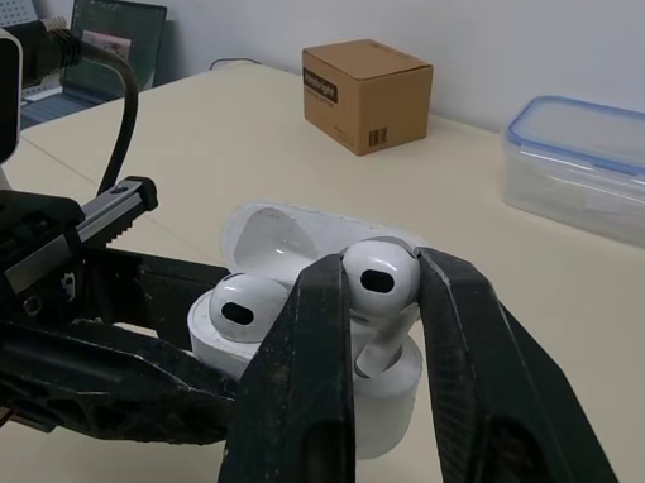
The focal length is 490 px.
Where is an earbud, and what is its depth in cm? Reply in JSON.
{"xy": [247, 304], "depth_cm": 10.1}
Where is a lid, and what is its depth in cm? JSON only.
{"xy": [366, 58], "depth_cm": 59.3}
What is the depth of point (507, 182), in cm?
47.4
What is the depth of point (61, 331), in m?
0.108
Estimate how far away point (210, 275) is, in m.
0.133
